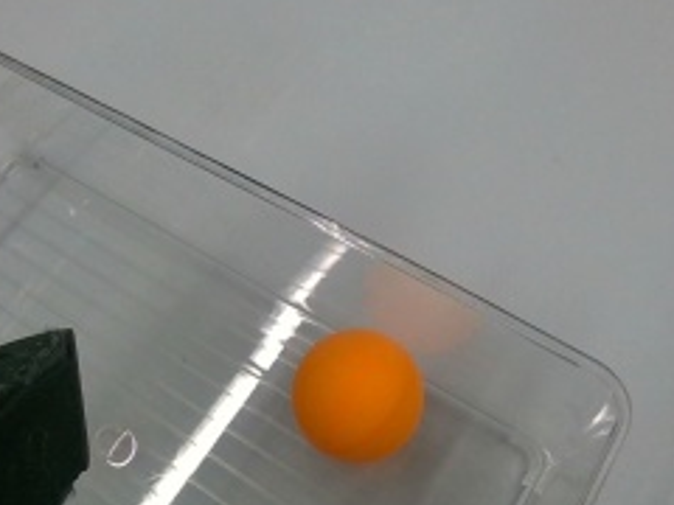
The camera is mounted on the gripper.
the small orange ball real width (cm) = 3.7
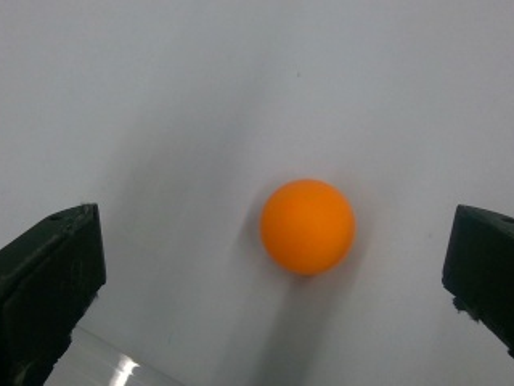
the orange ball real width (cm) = 3.7
